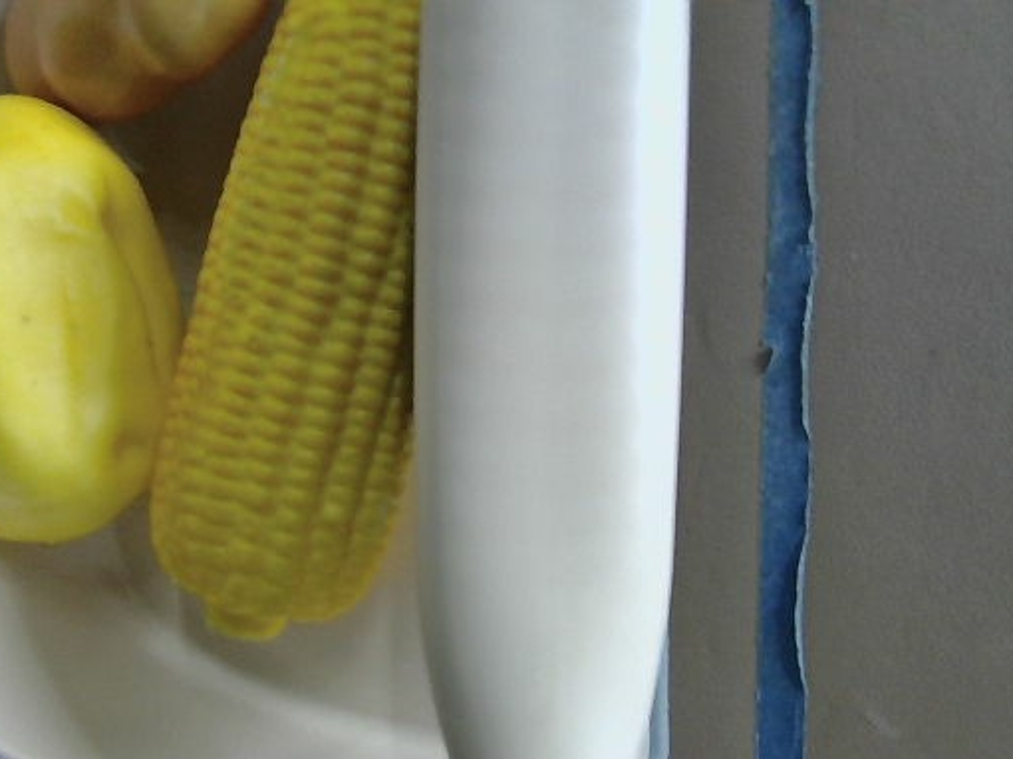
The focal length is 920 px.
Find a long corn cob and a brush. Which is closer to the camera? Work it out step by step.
Long corn cob: at (304, 338), depth ≈ 16.6 cm
Brush: at (553, 497), depth ≈ 10.5 cm
Compare the depths: 10.5 < 16.6
Closer: brush
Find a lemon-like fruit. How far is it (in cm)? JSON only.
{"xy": [24, 318], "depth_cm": 17.5}
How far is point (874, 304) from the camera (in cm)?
19.1
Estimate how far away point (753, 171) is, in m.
0.195
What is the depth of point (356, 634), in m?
0.221
